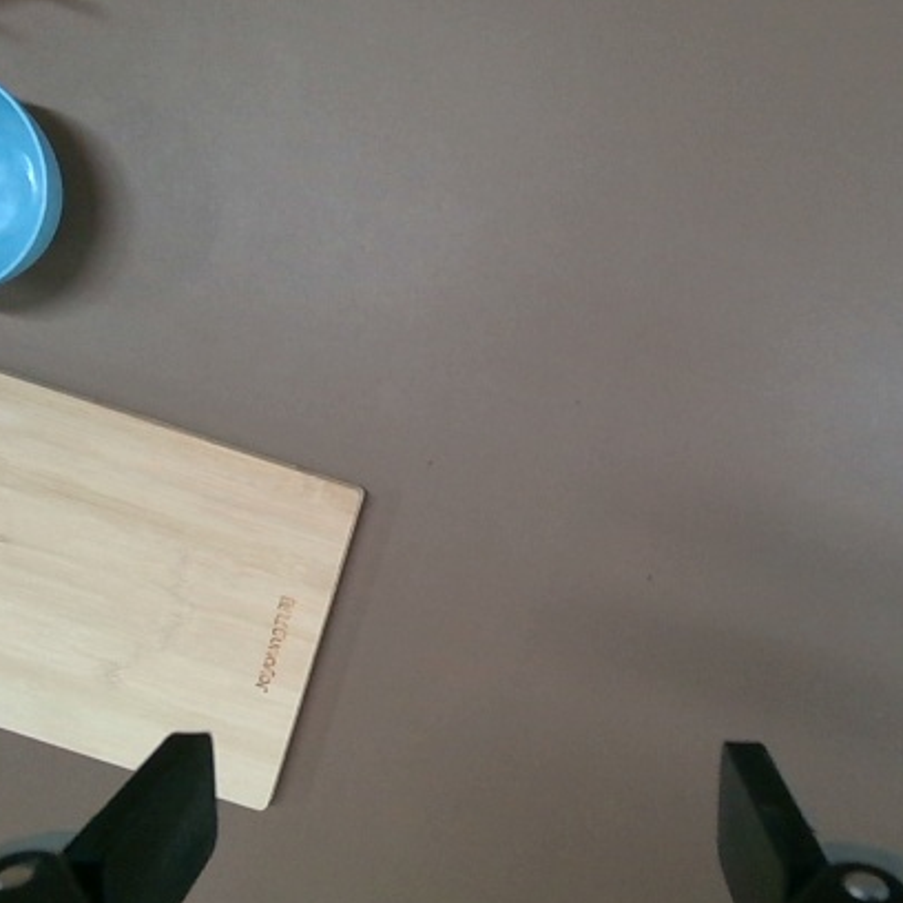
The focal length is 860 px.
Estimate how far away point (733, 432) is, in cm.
57.1
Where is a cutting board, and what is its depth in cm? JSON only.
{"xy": [144, 569], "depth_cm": 57.2}
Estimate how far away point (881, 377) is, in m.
0.565
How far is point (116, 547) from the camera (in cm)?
57.0
